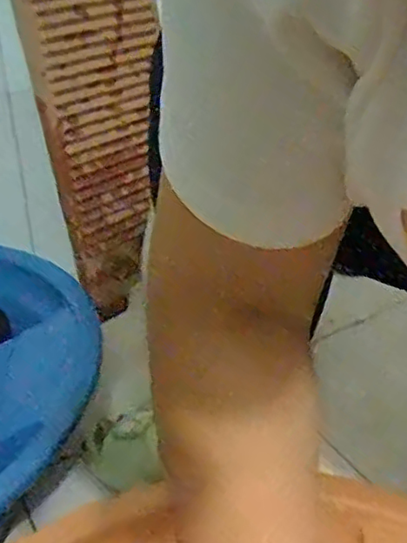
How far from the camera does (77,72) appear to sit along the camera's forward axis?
775mm

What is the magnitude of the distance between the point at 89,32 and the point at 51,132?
0.134m

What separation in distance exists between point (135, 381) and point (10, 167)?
1.190 ft

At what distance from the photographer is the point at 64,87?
765mm

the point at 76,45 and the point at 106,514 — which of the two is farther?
the point at 76,45

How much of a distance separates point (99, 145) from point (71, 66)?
0.108 m

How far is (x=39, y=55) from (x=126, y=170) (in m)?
0.195

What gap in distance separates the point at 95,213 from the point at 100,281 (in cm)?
9.5

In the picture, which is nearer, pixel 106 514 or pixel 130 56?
pixel 106 514

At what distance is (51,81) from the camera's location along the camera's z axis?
29.51 inches

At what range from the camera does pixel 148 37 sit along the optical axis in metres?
0.828

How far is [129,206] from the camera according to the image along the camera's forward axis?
87.2cm

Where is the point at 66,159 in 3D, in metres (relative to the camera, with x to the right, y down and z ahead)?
(-0.176, -0.144, 0.794)

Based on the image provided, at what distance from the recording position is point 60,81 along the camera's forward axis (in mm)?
759

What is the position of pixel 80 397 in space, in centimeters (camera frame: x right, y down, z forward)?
(-13.5, 13.7, 70.3)

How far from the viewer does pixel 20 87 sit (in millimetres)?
869

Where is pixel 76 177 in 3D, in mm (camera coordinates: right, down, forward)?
(-166, -122, 809)

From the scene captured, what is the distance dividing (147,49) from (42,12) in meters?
0.160

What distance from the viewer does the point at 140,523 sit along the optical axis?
1.513 ft

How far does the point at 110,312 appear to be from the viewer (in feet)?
2.926
